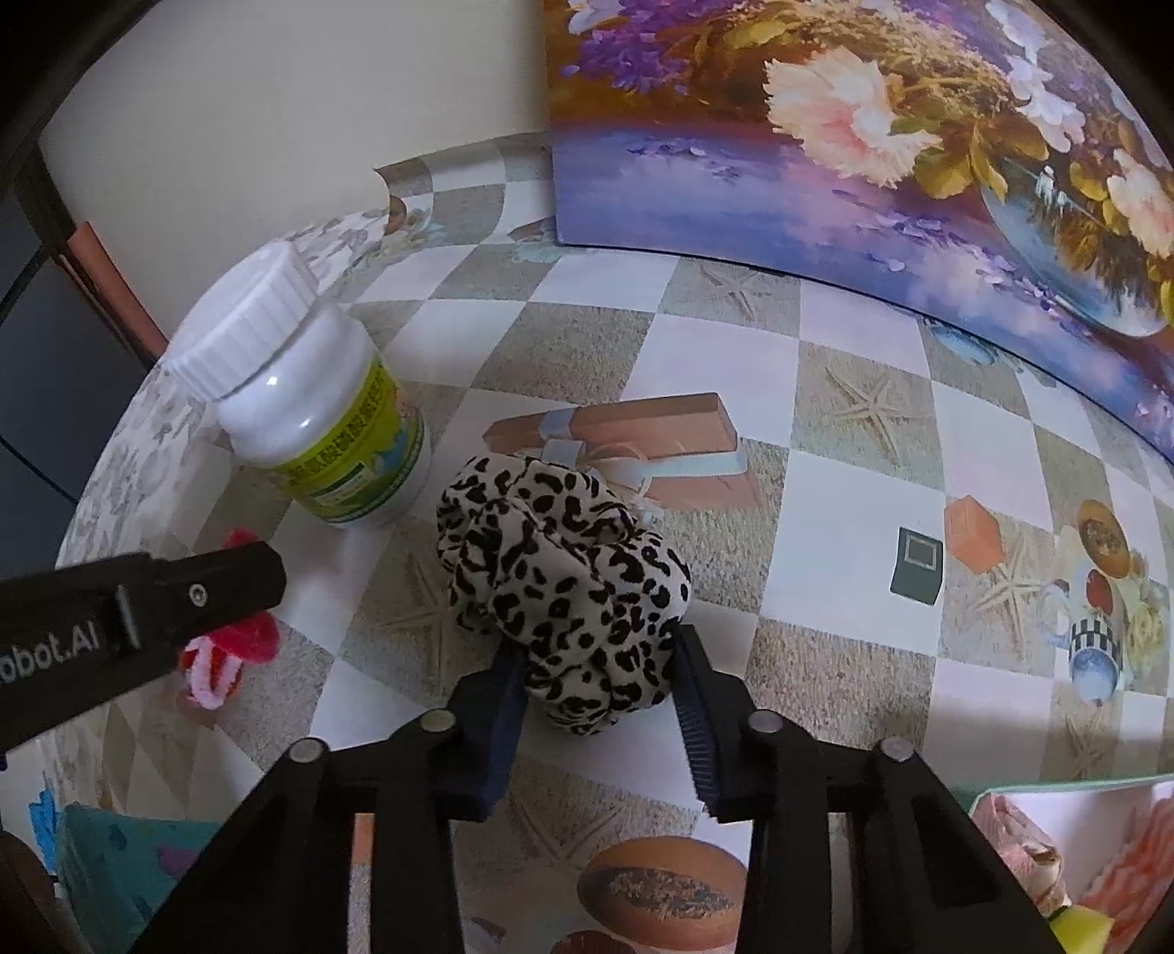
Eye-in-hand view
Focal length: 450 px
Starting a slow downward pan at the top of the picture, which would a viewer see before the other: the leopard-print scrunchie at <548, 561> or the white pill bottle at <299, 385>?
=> the white pill bottle
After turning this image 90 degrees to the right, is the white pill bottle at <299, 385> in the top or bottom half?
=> top
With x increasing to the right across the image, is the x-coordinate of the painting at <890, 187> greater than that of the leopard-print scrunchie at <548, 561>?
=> yes
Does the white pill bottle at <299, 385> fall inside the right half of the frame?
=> no
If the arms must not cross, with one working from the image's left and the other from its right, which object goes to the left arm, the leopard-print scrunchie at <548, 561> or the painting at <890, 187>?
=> the leopard-print scrunchie
